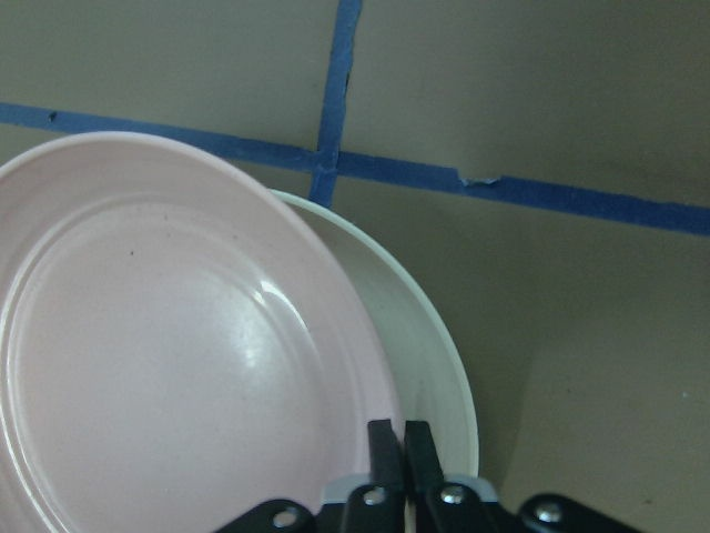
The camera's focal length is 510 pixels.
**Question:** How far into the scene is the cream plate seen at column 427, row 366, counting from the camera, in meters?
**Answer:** 0.206 meters

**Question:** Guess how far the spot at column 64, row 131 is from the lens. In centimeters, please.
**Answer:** 24.5 centimeters

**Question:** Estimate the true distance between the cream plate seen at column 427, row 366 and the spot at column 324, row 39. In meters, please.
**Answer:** 0.138 meters

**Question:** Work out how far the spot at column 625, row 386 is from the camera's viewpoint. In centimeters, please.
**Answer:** 19.6 centimeters

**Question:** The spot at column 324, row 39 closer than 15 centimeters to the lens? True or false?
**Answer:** false

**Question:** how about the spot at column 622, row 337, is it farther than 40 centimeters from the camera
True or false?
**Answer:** false

